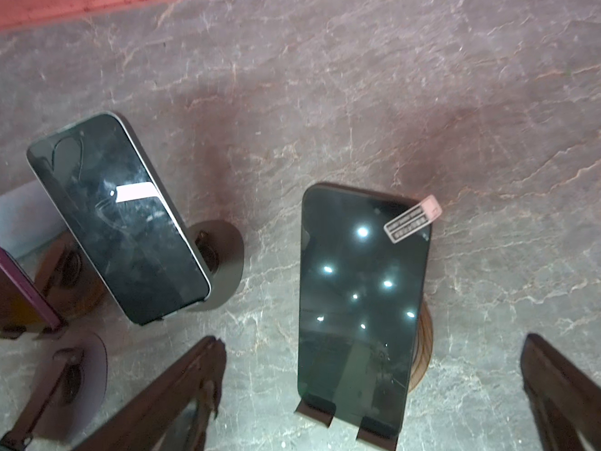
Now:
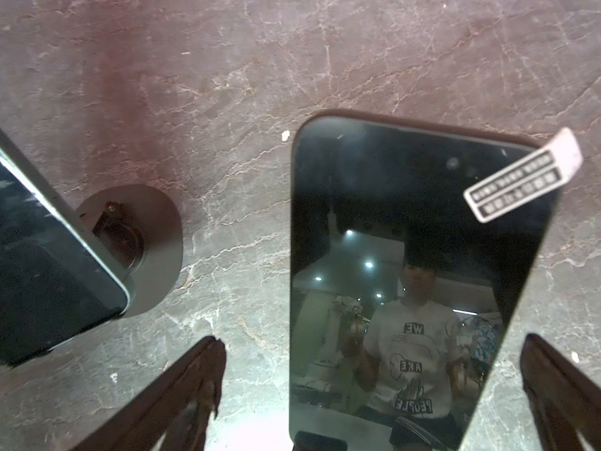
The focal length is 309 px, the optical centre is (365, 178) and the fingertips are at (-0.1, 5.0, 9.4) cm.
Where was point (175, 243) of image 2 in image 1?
[239, 262]
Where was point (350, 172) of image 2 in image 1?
[332, 223]
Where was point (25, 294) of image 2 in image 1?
[156, 279]
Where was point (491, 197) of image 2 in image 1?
[397, 229]
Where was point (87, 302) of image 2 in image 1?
[187, 289]
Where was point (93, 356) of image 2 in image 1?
[179, 337]
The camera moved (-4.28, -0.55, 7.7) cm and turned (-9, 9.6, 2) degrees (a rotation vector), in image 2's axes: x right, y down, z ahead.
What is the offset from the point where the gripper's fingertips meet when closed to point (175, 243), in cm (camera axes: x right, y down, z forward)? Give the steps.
Match in image 1: (239, 262)
Lens distortion: small, but non-square pixels can throw off triangulation
Depth by eye ~ 20.9 cm
Right of the camera ~ -12.9 cm
Down from the camera ~ 4.1 cm
From the fingertips = (right, down, depth) - fingertips = (-12.9, 4.1, 20.9) - (-0.1, 5.0, 9.4) = (-12.8, -0.9, 11.5) cm
Between the fingers? no
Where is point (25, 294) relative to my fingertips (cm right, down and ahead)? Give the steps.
Match in image 1: (156, 279)
Lens distortion: small
Without the rotation = (156, 279) rotated by (9, -9.6, -2) degrees = (85, 246)
Parallax in x = 85 - 25 = 60 px
Pixels from centre = 85 - 365 = -280 px
Depth = (focal length * move right - pixels from centre * move ahead) / parallax = (309 * (-4.28) - (-280) * 7.7) / 60 = (-1322.52 - (-2156)) / 60 = 833.48 / 60 = 13.9 cm
Right of the camera ~ -15.4 cm
Down from the camera ~ 4.9 cm
From the fingertips = (right, down, depth) - fingertips = (-15.4, 4.9, 13.9) - (-0.1, 5.0, 9.4) = (-15.3, -0.1, 4.5) cm
Between the fingers? no
